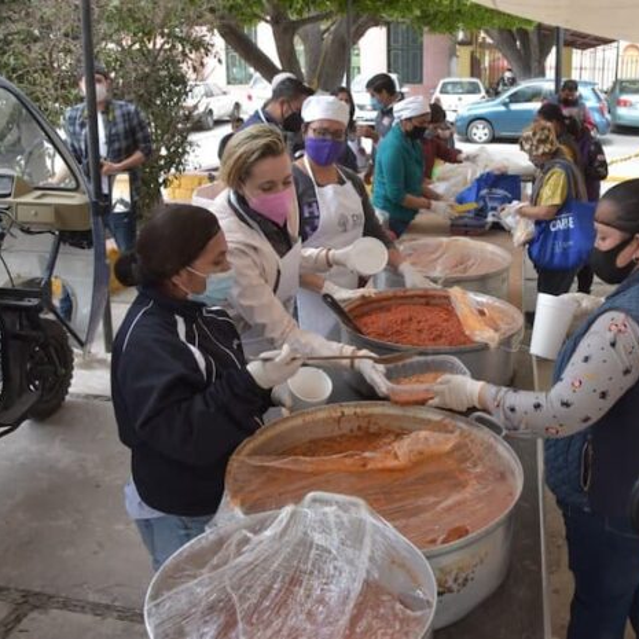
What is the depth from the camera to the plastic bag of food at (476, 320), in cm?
286.7
